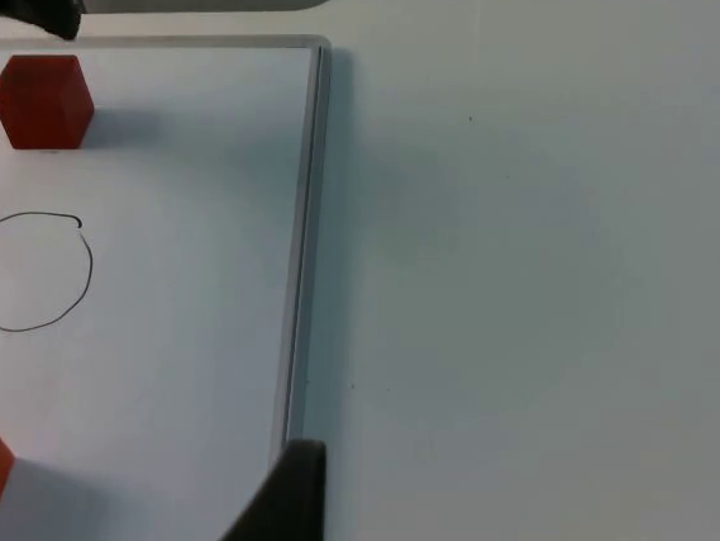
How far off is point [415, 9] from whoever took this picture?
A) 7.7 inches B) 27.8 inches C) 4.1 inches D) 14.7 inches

B) 27.8 inches

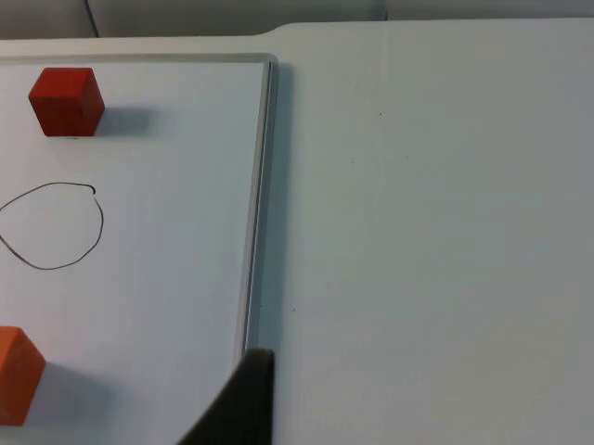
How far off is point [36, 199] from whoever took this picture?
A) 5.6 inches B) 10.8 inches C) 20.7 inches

C) 20.7 inches

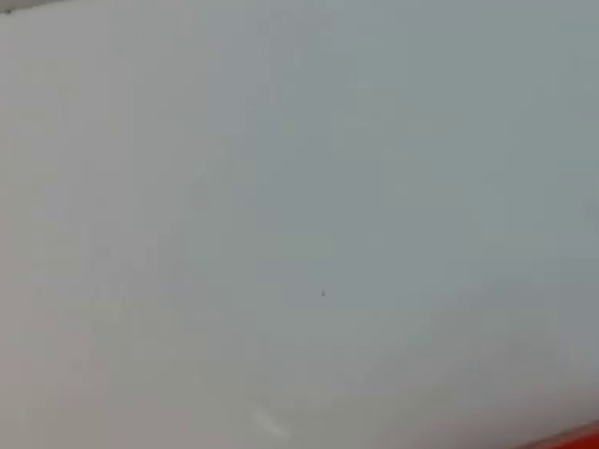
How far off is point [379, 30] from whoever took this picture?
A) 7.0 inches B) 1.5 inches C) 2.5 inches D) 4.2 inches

A) 7.0 inches

